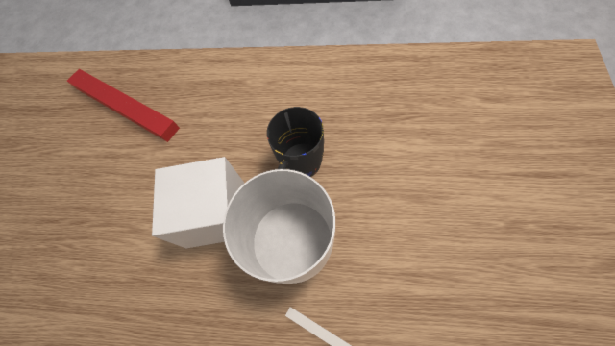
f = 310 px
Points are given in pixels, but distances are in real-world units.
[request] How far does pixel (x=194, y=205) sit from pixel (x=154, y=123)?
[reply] 22.7 centimetres.
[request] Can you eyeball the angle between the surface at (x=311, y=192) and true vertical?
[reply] 2°.
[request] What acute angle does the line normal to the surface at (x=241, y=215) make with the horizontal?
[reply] 2°.
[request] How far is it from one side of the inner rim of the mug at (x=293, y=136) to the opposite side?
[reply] 7.5 centimetres.
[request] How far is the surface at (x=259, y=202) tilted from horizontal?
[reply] 87°.
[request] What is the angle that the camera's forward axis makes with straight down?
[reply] 23°.
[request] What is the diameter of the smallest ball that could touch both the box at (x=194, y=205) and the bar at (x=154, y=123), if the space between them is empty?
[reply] 10.7 centimetres.
